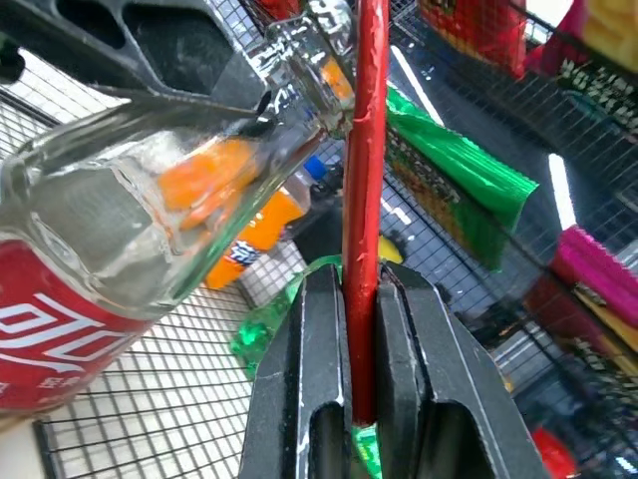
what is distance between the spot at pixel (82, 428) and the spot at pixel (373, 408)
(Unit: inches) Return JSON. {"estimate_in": 6.7}
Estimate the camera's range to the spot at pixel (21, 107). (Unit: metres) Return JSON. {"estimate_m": 0.327}
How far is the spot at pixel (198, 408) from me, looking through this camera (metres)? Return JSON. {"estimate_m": 0.258}
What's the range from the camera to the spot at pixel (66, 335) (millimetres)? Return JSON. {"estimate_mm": 104}
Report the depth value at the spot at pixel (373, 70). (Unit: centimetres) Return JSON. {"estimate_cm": 7.4}
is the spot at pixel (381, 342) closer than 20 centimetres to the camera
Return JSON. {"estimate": true}
